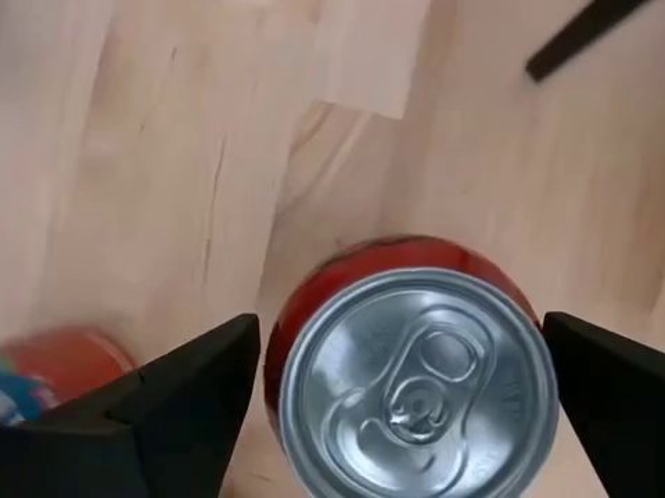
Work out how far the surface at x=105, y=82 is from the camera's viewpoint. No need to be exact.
It's about 21 centimeters away.

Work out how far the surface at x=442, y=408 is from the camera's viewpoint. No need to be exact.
It's about 9 centimeters away.

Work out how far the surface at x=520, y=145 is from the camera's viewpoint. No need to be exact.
It's about 21 centimeters away.

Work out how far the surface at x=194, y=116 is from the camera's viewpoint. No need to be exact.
It's about 21 centimeters away.

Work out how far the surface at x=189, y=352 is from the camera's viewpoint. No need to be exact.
It's about 8 centimeters away.

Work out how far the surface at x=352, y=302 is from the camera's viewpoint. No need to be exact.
It's about 9 centimeters away.

